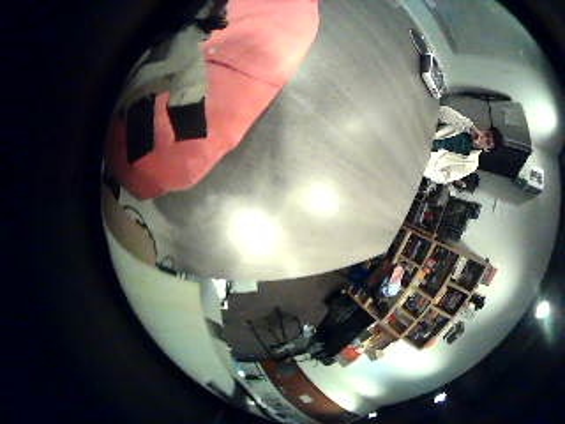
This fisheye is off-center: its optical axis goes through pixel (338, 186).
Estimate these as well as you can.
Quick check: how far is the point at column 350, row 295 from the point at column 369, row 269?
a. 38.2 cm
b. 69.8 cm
b
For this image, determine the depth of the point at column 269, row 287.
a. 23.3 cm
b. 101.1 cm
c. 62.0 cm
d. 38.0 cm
b
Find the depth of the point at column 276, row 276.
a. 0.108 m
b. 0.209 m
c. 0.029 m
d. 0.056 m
b
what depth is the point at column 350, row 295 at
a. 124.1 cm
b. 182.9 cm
b
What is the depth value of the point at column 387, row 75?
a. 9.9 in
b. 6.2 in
a
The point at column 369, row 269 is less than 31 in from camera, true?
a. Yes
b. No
b
